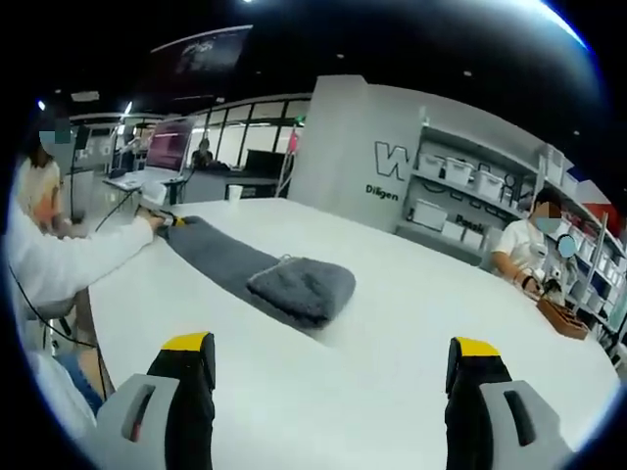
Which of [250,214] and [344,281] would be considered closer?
[344,281]

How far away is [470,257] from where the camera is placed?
2.21m

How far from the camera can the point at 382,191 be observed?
2683mm

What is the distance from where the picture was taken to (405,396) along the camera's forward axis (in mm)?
203

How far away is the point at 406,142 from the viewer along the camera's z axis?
240.4 centimetres

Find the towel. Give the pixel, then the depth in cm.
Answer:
(265, 273), 36.6 cm

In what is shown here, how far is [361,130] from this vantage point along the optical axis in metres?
2.59

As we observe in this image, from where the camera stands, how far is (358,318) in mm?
356

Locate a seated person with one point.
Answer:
[523,257]

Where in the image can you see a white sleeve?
(78,259)

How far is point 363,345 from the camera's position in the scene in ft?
0.96

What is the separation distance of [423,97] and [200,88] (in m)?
4.74

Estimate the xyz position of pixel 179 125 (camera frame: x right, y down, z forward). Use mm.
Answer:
(-579, -473, 578)

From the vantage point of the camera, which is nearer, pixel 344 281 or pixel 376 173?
pixel 344 281

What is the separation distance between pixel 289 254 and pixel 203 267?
24.1 cm

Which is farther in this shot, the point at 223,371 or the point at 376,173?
the point at 376,173

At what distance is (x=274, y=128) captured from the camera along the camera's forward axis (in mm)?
3811

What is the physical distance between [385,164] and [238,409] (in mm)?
2886

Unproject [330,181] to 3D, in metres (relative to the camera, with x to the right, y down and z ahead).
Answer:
(0.089, -0.890, 2.877)

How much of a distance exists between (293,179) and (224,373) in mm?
3089
